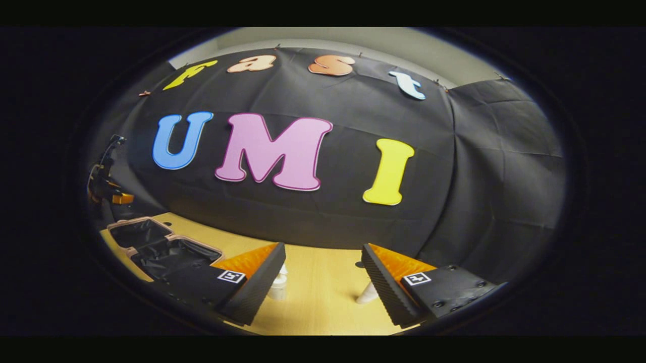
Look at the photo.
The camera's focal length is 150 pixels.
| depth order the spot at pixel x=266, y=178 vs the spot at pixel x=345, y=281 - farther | The spot at pixel x=266, y=178 |
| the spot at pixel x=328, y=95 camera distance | 43 centimetres |
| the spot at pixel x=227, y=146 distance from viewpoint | 43 centimetres |
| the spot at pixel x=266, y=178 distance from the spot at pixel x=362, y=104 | 45 centimetres |
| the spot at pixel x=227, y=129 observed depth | 42 centimetres |
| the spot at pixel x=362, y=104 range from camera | 44 centimetres |
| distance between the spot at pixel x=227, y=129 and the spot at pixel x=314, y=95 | 34 centimetres |
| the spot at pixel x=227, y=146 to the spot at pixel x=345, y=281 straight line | 63 centimetres |
